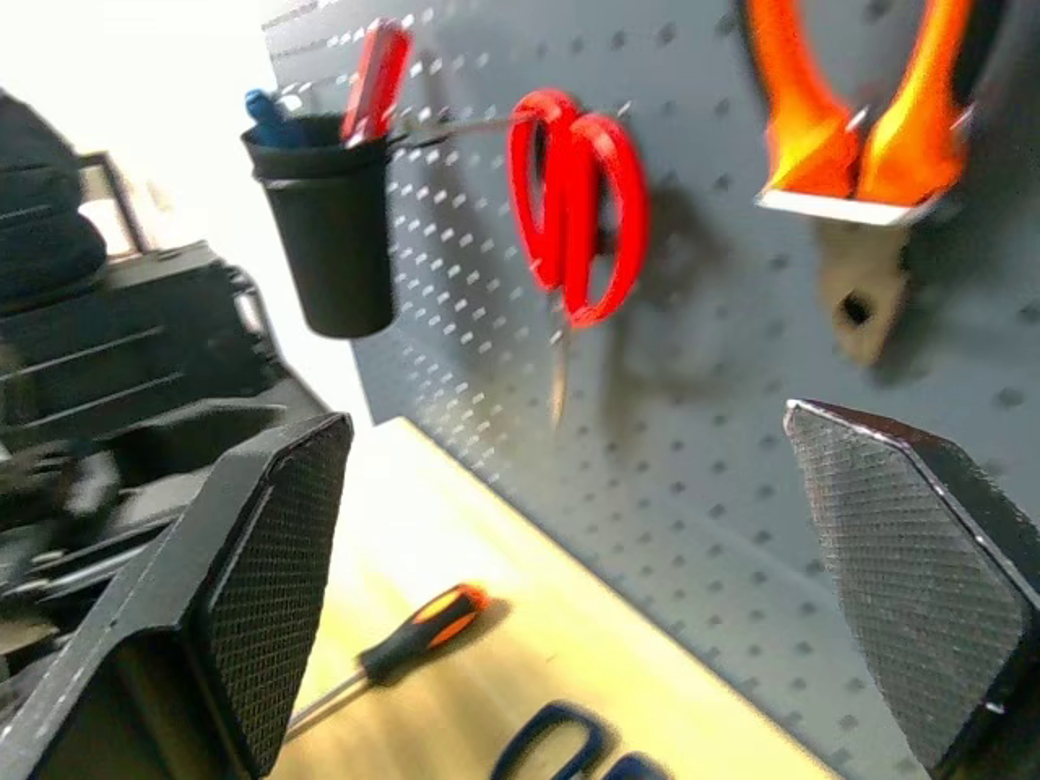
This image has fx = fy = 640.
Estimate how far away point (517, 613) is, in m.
0.40
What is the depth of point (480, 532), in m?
0.47
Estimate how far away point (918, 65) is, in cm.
14.2
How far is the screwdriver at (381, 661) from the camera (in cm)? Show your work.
True size ≈ 2.3 cm
Edges: (371, 647), (395, 679)
Size in the image = √((395 − 371)² + (679 − 647)²) = 40 px
Distance = focal length × true size / size in the image = 640 × 2.3 / 40 = 36.8 cm
